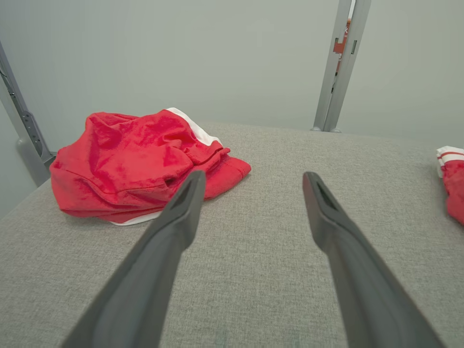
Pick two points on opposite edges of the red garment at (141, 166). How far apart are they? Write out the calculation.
True size ~ 19.7 cm
Endpoints: (51, 173), (242, 160)
Apparent size = sqrt((242 - 51)**2 + (173 - 160)**2) = 191 px
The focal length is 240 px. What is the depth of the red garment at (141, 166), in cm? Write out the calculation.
Depth = focal length * true size / apparent size = 240 * 19.7 / 191 = 24.8 cm
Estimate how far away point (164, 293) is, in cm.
6.8
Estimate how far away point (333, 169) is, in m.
0.316
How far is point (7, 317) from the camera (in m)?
0.162
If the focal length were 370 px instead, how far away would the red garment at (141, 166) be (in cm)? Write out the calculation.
Depth = focal length * true size / apparent size = 370 * 19.7 / 191 = 38.2 cm
